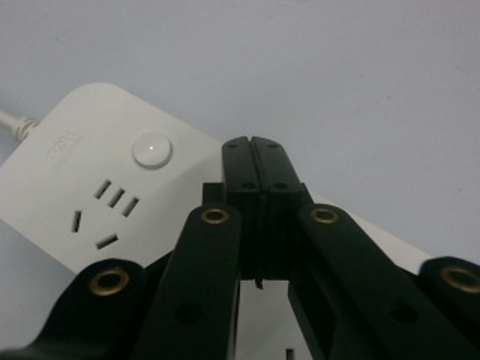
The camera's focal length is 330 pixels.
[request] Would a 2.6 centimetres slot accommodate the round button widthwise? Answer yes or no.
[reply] Yes
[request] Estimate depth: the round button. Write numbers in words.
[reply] Twelve centimetres
